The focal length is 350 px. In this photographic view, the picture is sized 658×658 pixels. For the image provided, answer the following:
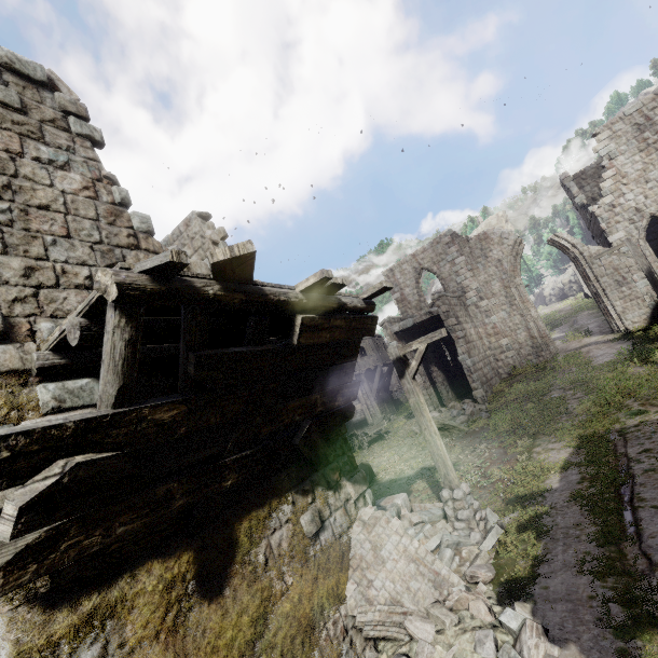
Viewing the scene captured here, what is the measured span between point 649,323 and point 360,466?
57.5 ft

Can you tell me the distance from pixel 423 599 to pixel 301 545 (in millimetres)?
2470

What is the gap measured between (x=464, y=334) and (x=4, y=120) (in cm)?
2029

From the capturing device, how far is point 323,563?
19.2 feet

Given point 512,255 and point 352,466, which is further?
point 512,255

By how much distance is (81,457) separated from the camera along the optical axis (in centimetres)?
302

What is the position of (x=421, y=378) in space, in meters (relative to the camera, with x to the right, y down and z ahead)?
(5.65, 3.04, 20.95)

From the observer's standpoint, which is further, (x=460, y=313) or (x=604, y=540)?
(x=460, y=313)

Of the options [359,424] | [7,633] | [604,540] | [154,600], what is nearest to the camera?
[7,633]

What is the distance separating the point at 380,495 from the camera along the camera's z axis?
13.0 meters

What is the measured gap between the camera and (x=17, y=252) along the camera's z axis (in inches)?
172

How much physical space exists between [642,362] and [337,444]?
43.0 ft

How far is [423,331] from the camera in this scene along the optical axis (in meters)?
24.5

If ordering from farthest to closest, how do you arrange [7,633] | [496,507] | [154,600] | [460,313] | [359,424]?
[359,424], [460,313], [496,507], [154,600], [7,633]

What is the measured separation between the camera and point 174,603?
13.0ft

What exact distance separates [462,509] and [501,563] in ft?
3.85

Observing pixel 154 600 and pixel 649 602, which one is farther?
pixel 649 602

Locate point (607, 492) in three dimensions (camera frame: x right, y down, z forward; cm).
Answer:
(587, 345, 712)

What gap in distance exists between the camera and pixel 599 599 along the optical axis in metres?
4.92

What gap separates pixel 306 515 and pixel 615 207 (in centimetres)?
2324

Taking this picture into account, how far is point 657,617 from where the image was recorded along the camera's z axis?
4.35 metres

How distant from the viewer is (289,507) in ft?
19.2

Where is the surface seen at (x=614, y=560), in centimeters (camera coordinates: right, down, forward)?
(463, 376, 547)
